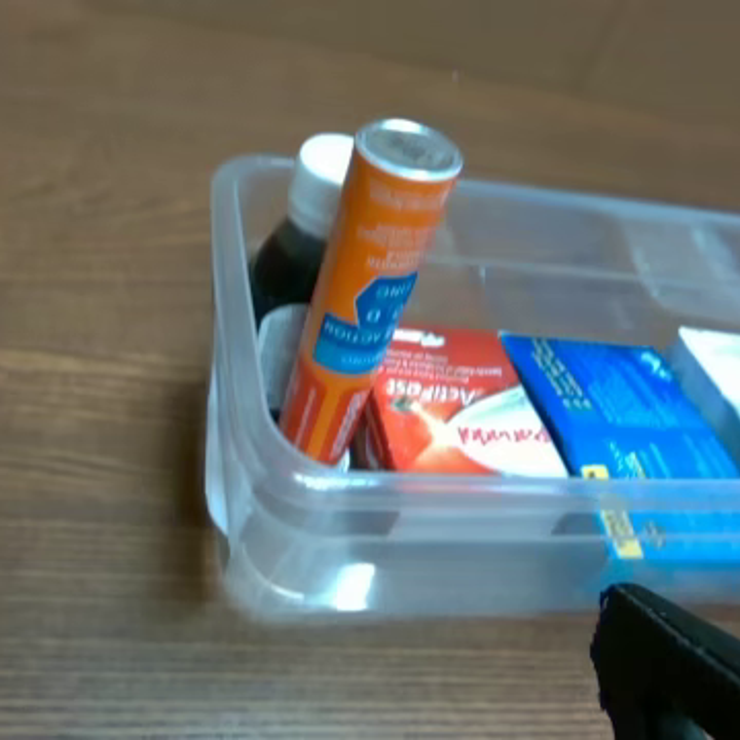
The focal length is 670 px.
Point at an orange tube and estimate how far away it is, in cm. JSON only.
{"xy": [364, 288], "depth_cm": 18.3}
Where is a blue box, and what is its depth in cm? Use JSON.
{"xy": [619, 420], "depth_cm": 26.9}
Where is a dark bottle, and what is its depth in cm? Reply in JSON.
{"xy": [303, 227], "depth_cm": 21.0}
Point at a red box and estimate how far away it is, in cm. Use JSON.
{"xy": [457, 420], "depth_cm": 25.4}
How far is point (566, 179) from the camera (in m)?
0.49
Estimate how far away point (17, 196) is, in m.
0.34
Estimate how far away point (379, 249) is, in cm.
17.3
